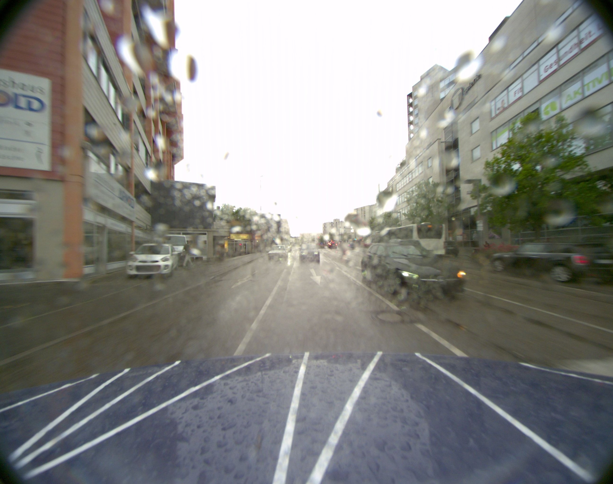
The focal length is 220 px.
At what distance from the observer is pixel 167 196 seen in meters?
20.8

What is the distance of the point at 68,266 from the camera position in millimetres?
7106

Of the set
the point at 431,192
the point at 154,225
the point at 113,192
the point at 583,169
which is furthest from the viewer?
the point at 431,192

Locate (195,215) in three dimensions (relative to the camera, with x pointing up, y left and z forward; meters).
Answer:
(2.92, 11.42, 21.84)

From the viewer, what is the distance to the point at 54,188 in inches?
274

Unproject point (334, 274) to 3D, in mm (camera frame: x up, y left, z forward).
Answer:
(-1454, -1317, 10356)

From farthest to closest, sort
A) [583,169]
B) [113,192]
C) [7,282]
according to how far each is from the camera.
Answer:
[583,169], [113,192], [7,282]

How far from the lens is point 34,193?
6.76 metres

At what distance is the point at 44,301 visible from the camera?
226 inches

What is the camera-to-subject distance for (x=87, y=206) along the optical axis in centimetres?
829

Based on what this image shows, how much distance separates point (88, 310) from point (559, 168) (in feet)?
83.5

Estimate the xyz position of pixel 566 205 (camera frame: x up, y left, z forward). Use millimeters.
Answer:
(2548, -16878, 14024)

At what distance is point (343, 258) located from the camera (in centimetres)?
1911

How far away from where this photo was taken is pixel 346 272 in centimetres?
1100

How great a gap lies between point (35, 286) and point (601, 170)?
31550mm

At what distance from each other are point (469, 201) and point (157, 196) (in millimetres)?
36728

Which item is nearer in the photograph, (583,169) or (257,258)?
(583,169)

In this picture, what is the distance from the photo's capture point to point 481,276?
894 cm

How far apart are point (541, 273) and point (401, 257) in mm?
5788

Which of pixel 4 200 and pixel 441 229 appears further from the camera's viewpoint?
pixel 441 229

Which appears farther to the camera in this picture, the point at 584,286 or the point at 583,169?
the point at 583,169

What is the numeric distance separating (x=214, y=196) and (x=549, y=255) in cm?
2449

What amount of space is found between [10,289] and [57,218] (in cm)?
242
